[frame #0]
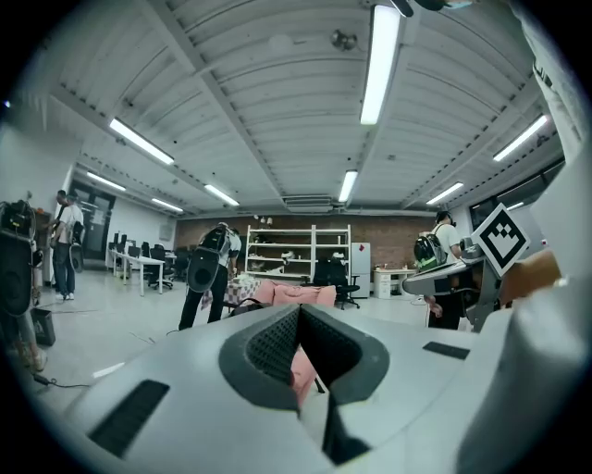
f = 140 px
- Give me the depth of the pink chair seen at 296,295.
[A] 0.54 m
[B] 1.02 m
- B
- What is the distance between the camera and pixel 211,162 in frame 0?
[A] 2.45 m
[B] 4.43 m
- A
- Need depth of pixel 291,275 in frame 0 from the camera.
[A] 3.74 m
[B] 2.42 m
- A
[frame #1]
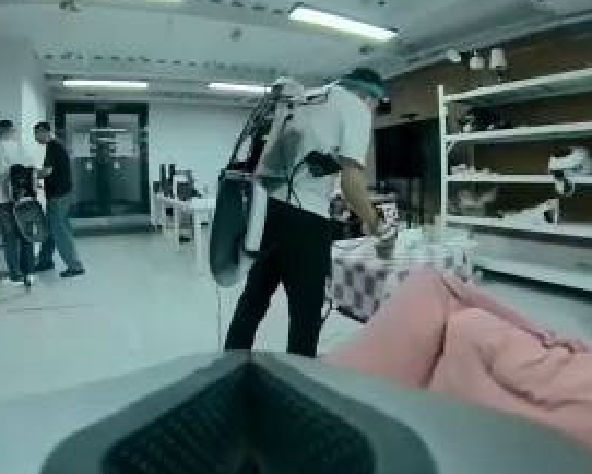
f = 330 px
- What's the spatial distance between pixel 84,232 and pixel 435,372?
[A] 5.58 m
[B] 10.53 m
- A
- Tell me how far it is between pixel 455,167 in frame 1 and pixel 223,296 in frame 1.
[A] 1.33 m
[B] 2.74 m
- B
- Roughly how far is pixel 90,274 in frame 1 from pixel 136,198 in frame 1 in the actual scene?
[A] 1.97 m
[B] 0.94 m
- A
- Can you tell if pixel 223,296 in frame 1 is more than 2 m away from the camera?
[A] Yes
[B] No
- A
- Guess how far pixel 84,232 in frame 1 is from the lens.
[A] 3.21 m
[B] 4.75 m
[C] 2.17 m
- B
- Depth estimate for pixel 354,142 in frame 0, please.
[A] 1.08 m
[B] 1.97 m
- B
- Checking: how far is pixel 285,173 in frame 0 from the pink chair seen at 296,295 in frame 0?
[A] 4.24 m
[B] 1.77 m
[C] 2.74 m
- C
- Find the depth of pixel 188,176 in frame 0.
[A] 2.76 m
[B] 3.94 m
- A
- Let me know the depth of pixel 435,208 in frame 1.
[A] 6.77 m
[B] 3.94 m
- B
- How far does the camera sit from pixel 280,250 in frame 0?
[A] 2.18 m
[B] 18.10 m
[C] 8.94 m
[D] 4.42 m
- D
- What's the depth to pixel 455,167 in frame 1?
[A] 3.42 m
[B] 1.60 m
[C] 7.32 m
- A
